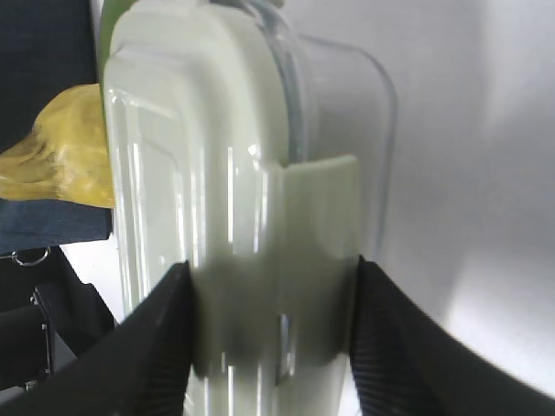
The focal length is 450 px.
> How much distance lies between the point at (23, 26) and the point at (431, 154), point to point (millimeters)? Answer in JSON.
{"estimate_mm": 295}
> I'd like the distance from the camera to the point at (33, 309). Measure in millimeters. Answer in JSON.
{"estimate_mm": 614}
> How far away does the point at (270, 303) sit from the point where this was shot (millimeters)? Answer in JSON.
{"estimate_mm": 96}
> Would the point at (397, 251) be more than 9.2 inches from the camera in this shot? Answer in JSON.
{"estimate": false}
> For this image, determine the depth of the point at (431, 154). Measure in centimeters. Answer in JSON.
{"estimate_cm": 12.6}
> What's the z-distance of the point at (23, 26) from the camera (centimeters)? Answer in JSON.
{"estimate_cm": 29.9}
